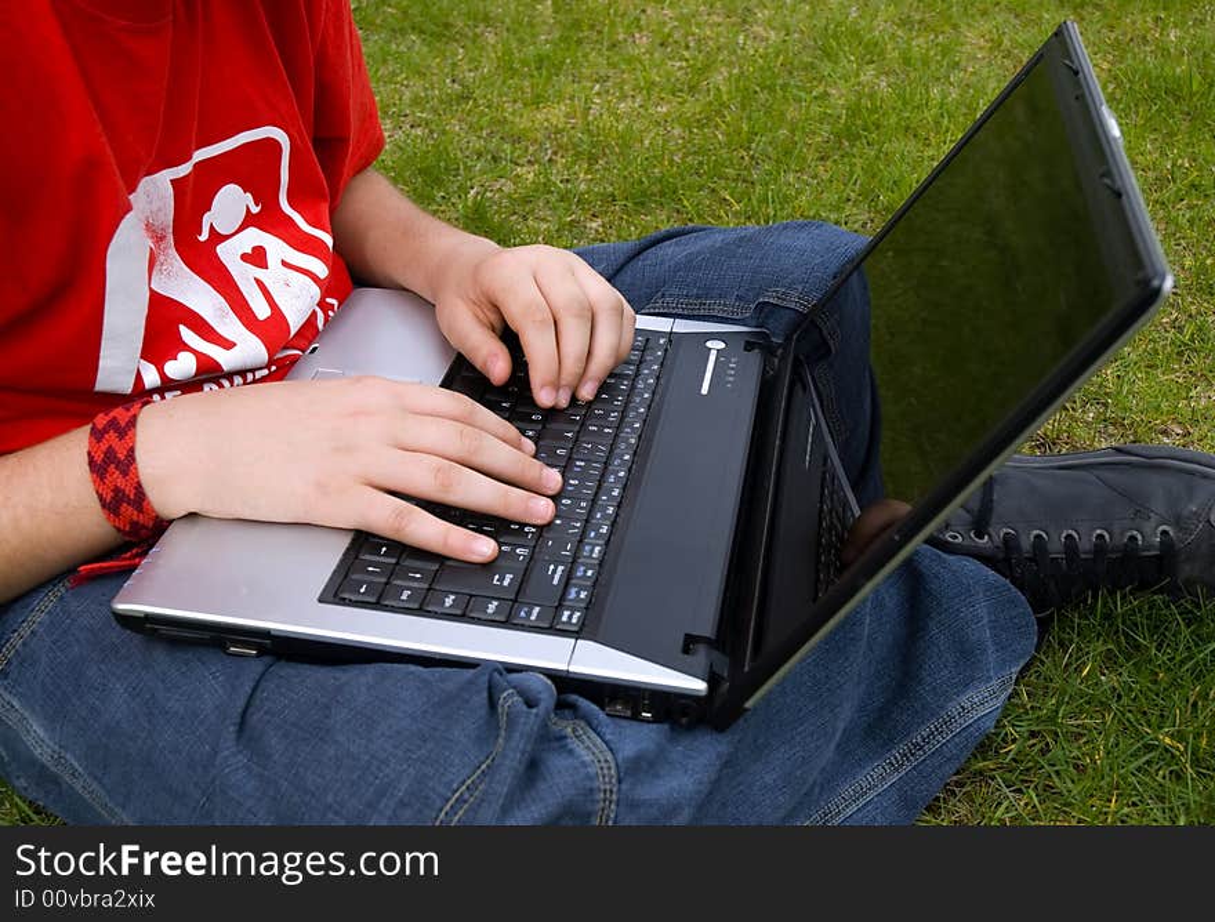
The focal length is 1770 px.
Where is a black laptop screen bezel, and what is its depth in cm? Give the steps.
Position in the image: (1036, 407)
Edges: (726, 722), (1119, 137)
Size in the image = √((1119 − 726)² + (722 − 137)²) = 705 px
Physical size ≈ 27.8 cm
Depth = focal length × physical size / size in the image = 1770 × 27.8 / 705 = 69.8 cm
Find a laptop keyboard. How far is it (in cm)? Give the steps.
Position in the image: (526, 552)
Edges: (388, 610), (667, 342)
Size in the image = √((667 − 388)² + (610 − 342)²) = 387 px
Physical size ≈ 17.5 cm
Depth = focal length × physical size / size in the image = 1770 × 17.5 / 387 = 80.0 cm
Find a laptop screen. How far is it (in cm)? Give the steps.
Position in the image: (968, 322)
Edges: (747, 692), (1101, 101)
Size in the image = √((1101 − 747)² + (692 − 101)²) = 689 px
Physical size ≈ 29.8 cm
Depth = focal length × physical size / size in the image = 1770 × 29.8 / 689 = 76.6 cm
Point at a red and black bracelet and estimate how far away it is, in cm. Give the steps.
Position in the image: (122, 474)
Edges: (108, 410), (135, 543)
Size in the image = √((135 − 108)² + (543 − 410)²) = 136 px
Physical size ≈ 6.1 cm
Depth = focal length × physical size / size in the image = 1770 × 6.1 / 136 = 79.4 cm
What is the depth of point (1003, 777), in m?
0.931
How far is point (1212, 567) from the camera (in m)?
0.991
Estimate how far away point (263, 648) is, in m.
0.770
